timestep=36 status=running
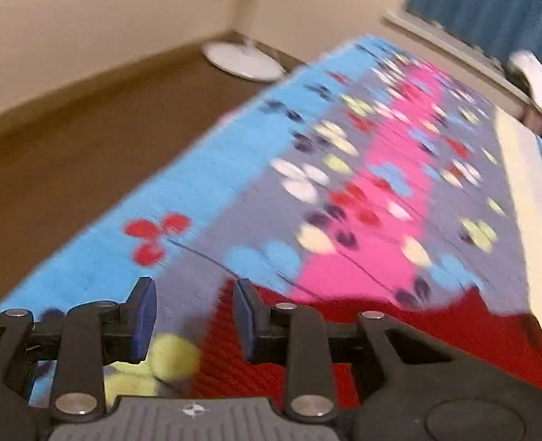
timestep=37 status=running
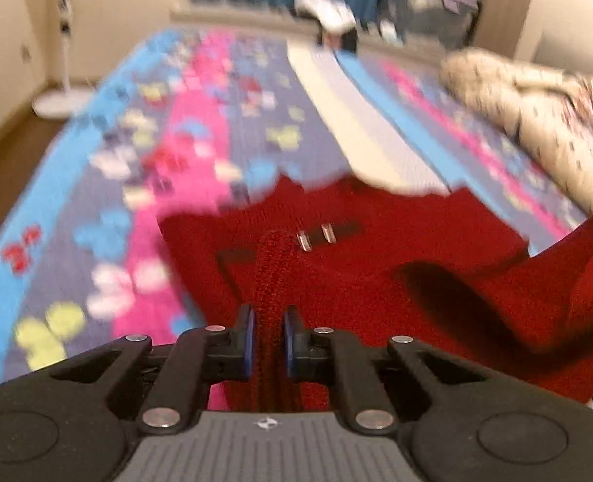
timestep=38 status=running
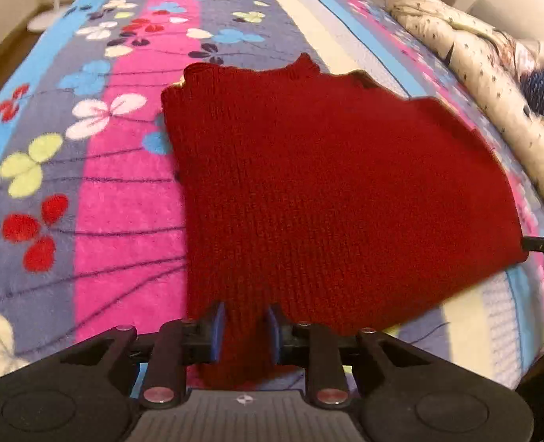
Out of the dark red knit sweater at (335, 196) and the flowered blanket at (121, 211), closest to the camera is the flowered blanket.
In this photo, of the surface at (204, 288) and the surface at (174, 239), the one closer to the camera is the surface at (204, 288).
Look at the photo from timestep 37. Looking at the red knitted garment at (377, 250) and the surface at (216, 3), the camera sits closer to the red knitted garment at (377, 250).
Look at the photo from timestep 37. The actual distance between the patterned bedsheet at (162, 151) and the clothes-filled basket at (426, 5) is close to 2.113 m.
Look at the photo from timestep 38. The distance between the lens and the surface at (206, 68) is 0.261 m.
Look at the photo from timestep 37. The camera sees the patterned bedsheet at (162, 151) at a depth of 0.502 m.
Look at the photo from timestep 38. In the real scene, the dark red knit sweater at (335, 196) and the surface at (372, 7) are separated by 1.455 m, point to point.
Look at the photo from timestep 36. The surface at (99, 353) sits 0.074 m from the camera.
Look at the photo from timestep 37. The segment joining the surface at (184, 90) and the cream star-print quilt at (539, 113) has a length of 1.077 m.
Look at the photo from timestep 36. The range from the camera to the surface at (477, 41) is 2.038 m.
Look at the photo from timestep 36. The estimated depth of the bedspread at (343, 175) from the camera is 0.501 m.
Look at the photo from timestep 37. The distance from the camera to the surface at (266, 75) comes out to 0.925 m.
